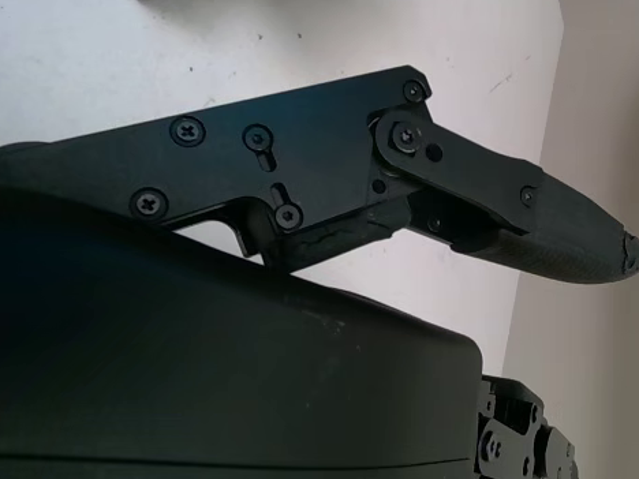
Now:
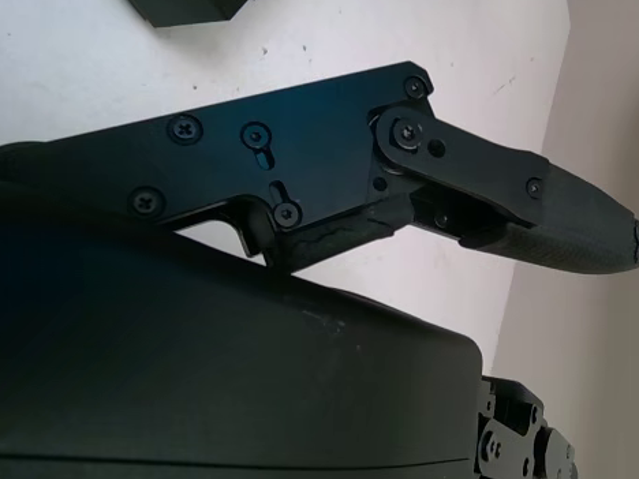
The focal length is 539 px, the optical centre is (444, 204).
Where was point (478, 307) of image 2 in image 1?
[486, 306]
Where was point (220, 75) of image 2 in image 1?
[216, 58]
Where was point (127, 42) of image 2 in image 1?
[122, 21]
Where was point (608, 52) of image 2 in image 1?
[602, 53]
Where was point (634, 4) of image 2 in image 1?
[626, 5]
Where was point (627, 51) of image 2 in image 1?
[621, 50]
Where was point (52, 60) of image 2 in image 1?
[46, 34]
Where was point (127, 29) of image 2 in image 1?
[121, 7]
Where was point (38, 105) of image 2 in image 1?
[33, 79]
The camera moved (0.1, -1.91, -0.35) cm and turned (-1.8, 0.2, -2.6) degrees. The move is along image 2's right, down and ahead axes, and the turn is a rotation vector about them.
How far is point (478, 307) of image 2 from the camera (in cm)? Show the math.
Same point in image 1: (486, 306)
Lens distortion: small
With the camera's turn undone = (486, 306) rotated by (1.8, -0.2, 2.6) degrees = (480, 290)
Parallax in y = 290 - 307 = -17 px
Pixels from centre = 290 - 204 = 86 px
Depth = (focal length * move down - pixels from centre * move ahead) / parallax = (539 * (-1.91) - 86 * (-0.35)) / (-17) = (-1029.49 - (-30.1)) / (-17) = -999.39 / (-17) = 58.8 cm
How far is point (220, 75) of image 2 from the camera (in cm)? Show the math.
Same point in image 1: (216, 58)
Lens distortion: small
With the camera's turn undone = (216, 58) rotated by (1.8, -0.2, 2.6) degrees = (219, 29)
Parallax in y = 29 - 75 = -46 px
Pixels from centre = 29 - 204 = -175 px
Depth = (focal length * move down - pixels from centre * move ahead) / parallax = (539 * (-1.91) - (-175) * (-0.35)) / (-46) = (-1029.49 - 61.25) / (-46) = -1090.74 / (-46) = 23.7 cm
